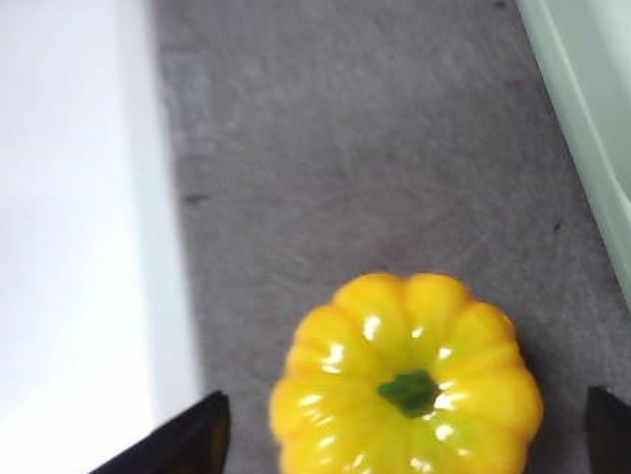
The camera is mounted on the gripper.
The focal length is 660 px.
If a person described the pale strip as being to the left of the pumpkin here, did they make an error?
no
If a plan requires the pale strip to be left of the gripper in the camera view, is that requirement met?
yes
